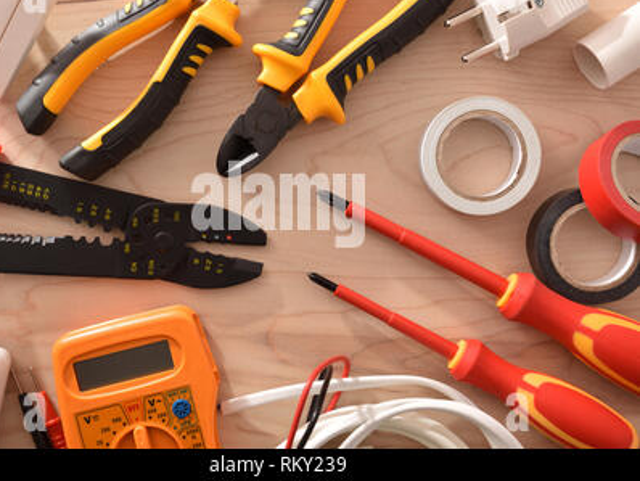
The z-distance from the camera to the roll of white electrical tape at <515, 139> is 17.4 inches.
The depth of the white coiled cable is 16.3 inches.
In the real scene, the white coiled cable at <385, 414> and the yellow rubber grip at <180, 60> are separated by 7.0 inches, point to point.
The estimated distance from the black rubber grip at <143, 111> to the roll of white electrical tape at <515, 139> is 6.7 inches.
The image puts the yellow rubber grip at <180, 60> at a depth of 16.8 inches.
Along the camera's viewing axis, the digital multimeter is 16.9 inches out.
